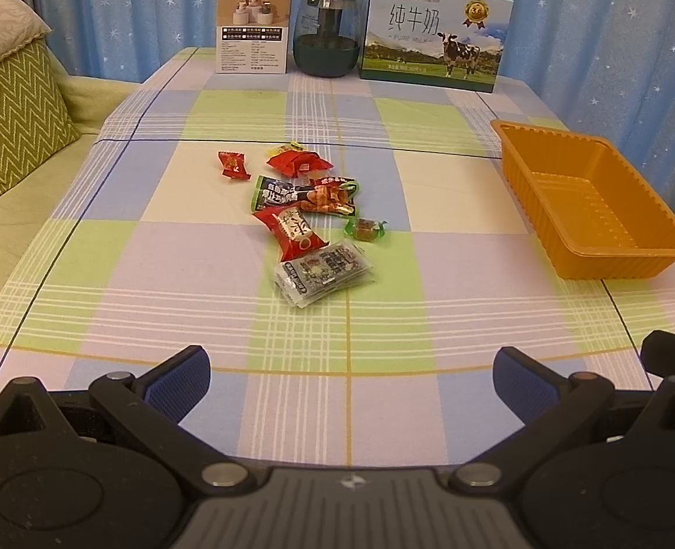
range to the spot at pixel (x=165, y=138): 55.7cm
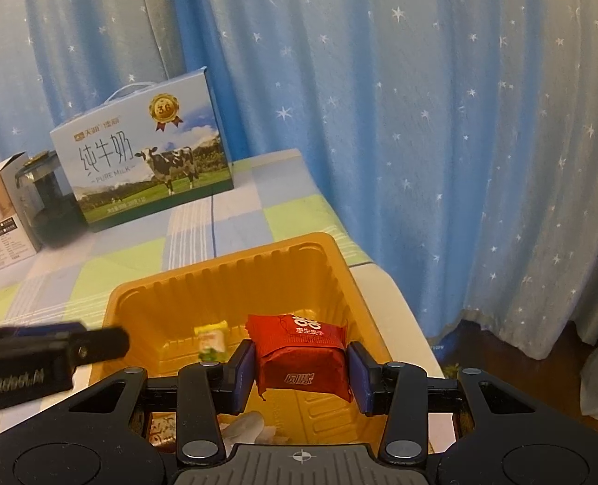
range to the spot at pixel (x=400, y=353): 27.2cm
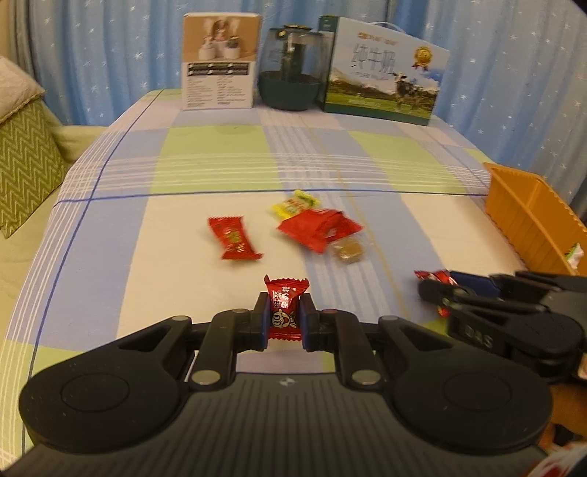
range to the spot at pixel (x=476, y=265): 25.2cm
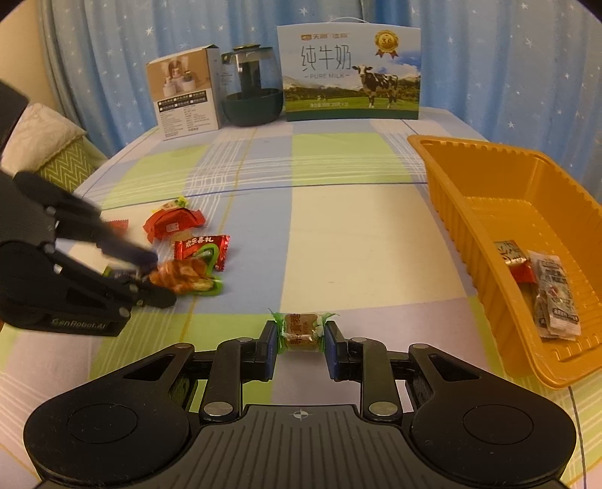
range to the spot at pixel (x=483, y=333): 17.0cm
